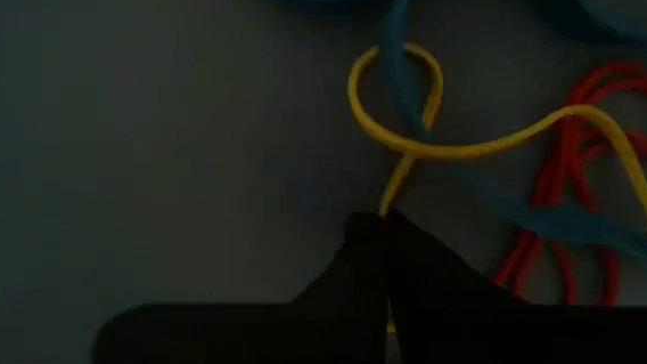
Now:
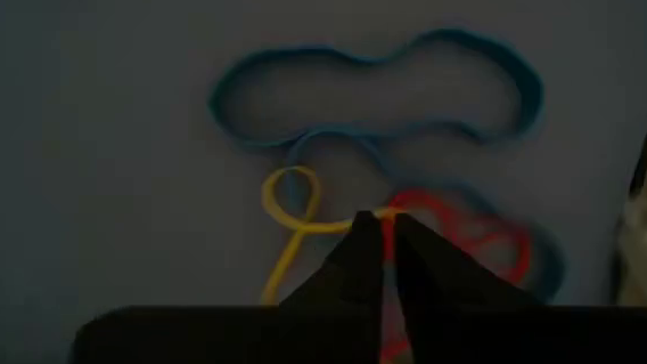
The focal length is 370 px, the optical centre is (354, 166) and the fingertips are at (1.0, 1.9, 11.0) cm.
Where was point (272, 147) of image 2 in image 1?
out of view
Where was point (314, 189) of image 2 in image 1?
[435, 84]
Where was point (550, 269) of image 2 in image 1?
out of view
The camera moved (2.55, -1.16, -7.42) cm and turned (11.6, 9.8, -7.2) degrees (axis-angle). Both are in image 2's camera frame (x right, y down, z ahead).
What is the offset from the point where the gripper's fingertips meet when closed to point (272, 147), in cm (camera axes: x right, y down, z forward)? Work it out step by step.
Match in image 1: out of view, so can't triangulate
Estimated depth ≈ 16.4 cm
Right of the camera = (x - centre x) * depth / focal length = (272 - 354) * 16.4 / 370 = -3.6 cm
Down from the camera = (y - centre y) * depth / focal length = (147 - 166) * 16.4 / 370 = -0.8 cm
From the fingertips = (right, down, depth) - fingertips = (-3.6, -0.8, 16.4) - (1.0, 1.9, 11.0) = (-4.6, -2.7, 5.4) cm
Between the fingers? no
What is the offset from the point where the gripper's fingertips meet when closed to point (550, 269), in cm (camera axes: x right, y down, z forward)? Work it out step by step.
Match in image 1: out of view, so can't triangulate
Estimated depth ≈ 19.8 cm
Right of the camera = (x - centre x) * depth / focal length = (550 - 354) * 19.8 / 370 = 10.5 cm
Down from the camera = (y - centre y) * depth / focal length = (269 - 166) * 19.8 / 370 = 5.5 cm
From the fingertips = (right, down, depth) - fingertips = (10.5, 5.5, 19.8) - (1.0, 1.9, 11.0) = (9.5, 3.6, 8.8) cm
Between the fingers? no
